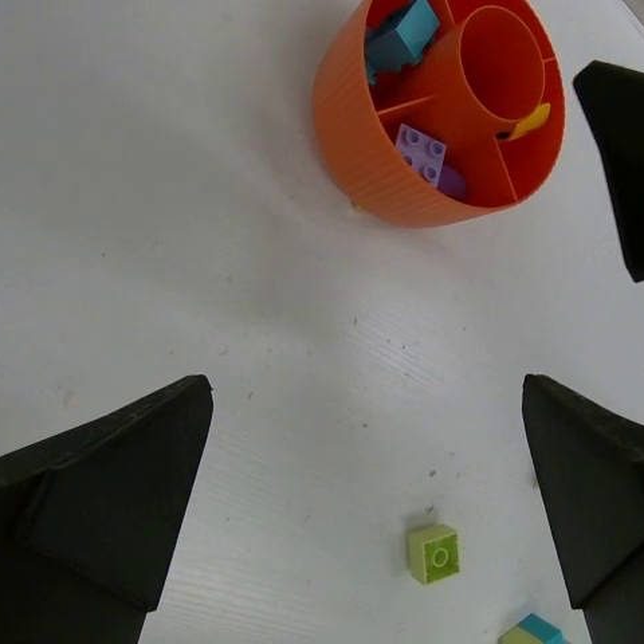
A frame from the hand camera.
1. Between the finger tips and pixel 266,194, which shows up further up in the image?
pixel 266,194
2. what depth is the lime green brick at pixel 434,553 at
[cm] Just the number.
37.1
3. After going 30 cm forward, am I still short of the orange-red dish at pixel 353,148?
no
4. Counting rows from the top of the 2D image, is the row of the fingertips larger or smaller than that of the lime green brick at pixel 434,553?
smaller
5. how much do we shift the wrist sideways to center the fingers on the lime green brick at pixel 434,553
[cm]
4.2 to the right
